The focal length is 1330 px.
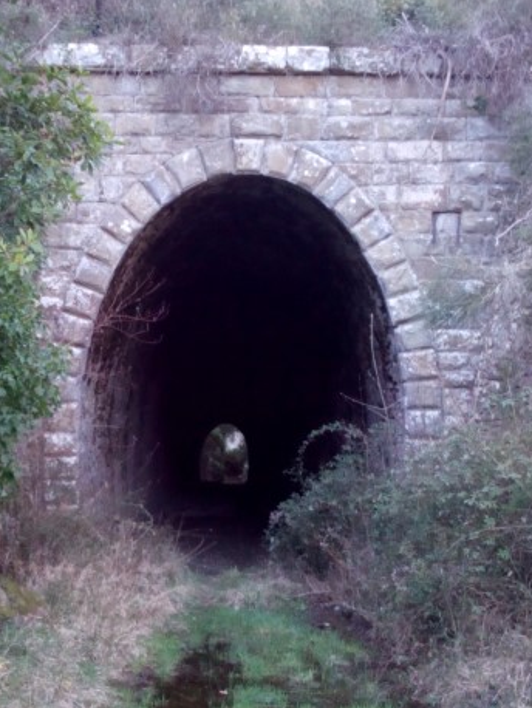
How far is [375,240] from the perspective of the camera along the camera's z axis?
1192cm

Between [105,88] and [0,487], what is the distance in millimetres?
5066

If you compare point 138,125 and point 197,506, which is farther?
point 197,506

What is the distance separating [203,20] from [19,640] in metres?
6.24

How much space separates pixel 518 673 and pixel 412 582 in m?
1.35

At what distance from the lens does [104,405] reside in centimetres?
1373

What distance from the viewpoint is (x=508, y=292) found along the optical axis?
1108 cm

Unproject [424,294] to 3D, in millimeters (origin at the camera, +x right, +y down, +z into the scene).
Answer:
(1377, -517, 11790)

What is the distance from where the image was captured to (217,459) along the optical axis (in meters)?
32.3

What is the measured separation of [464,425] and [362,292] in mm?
3283

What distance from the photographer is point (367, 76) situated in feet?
39.3

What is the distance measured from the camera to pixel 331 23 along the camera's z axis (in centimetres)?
1239

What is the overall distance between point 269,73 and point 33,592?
5.17 m

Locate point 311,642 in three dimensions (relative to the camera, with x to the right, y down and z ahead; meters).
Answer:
(0.35, 2.24, 10.35)

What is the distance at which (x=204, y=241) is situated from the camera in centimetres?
1545

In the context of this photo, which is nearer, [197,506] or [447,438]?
[447,438]

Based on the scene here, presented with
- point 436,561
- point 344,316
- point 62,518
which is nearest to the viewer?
point 436,561

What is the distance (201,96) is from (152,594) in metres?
4.38

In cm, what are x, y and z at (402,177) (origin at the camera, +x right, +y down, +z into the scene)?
(120, -156, 1196)

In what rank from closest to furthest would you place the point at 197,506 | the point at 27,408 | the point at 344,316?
the point at 27,408, the point at 344,316, the point at 197,506

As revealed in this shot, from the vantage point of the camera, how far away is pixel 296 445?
2095 centimetres

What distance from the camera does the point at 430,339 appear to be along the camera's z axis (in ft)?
38.7

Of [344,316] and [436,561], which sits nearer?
[436,561]
